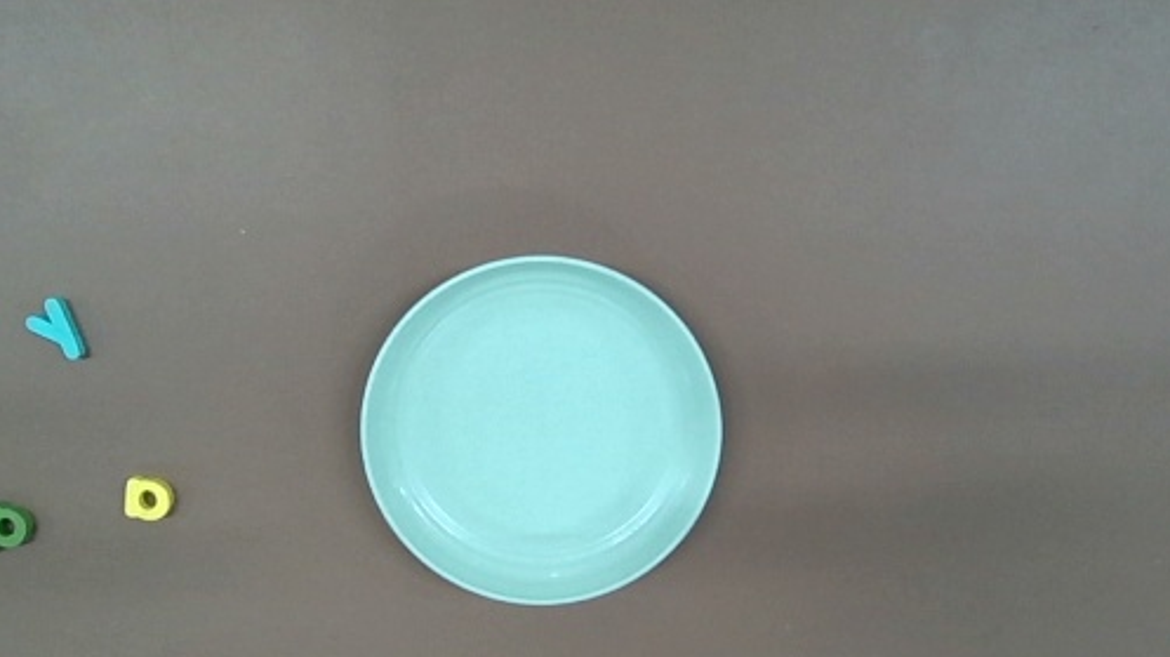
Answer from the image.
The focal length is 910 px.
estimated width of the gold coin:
can't see any gold coin
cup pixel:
no cup in view
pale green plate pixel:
(x=542, y=432)
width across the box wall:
box wall not found
